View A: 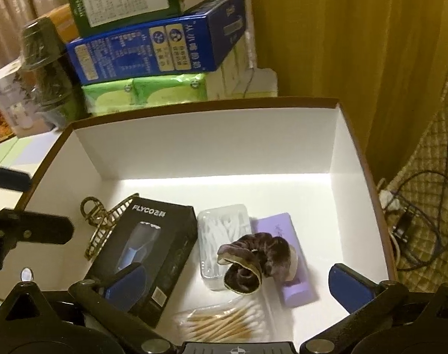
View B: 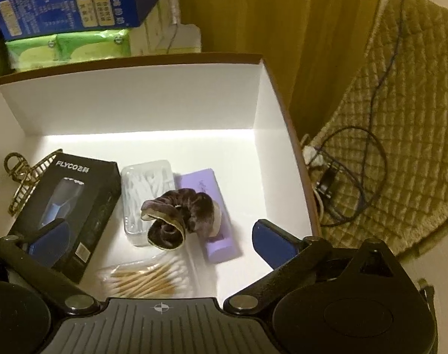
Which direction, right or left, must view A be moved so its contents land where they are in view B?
left
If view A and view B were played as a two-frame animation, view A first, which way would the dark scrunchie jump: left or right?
left
